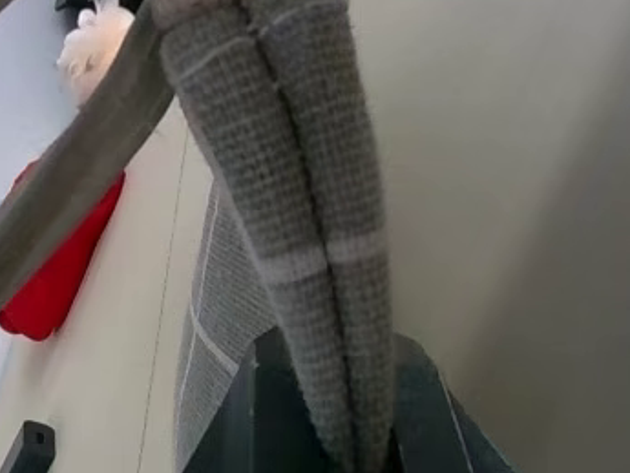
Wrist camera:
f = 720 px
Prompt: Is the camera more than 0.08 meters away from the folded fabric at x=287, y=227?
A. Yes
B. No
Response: B

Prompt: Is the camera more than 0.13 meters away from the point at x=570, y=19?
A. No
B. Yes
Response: B

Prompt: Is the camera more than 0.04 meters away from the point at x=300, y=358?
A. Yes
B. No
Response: A

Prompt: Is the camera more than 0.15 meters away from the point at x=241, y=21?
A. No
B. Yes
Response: A

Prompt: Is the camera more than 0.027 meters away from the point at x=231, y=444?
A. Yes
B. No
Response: A

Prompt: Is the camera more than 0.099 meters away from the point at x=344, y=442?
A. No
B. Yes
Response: A

